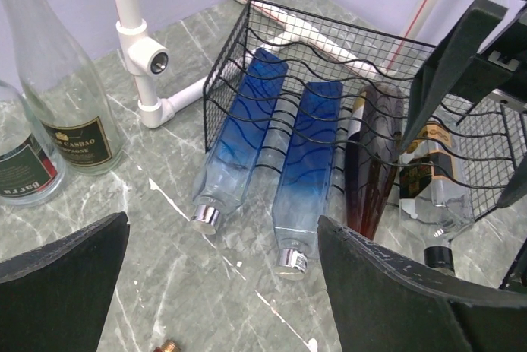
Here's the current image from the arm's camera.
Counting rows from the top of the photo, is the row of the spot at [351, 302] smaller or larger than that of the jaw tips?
larger
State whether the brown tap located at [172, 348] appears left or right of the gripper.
left
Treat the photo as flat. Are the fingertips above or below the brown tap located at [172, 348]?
above
